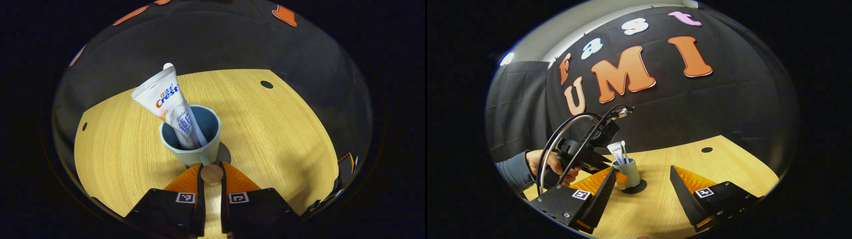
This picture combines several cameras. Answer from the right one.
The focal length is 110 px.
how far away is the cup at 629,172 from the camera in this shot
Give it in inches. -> It's 10.4 in away.
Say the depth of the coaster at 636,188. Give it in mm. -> Around 257 mm.
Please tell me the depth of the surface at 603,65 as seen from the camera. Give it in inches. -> Close to 20.2 in.
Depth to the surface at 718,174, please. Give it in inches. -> It's roughly 7.8 in from the lens.
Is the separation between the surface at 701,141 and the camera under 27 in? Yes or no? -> Yes
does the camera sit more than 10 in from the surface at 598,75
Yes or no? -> Yes
